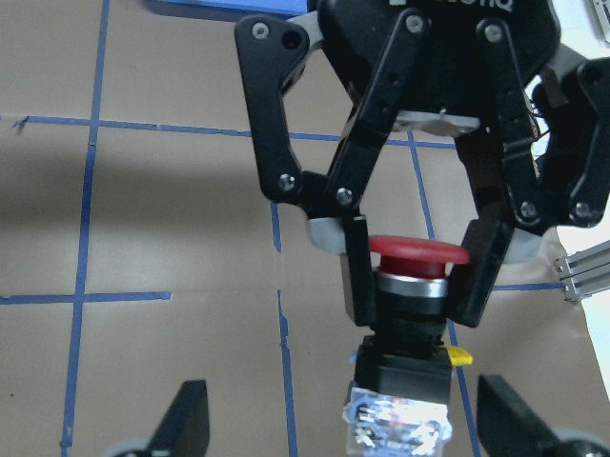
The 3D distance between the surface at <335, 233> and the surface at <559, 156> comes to 0.088 metres.
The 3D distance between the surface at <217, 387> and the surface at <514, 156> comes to 0.454 metres.
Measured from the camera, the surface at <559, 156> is 0.163 metres away.
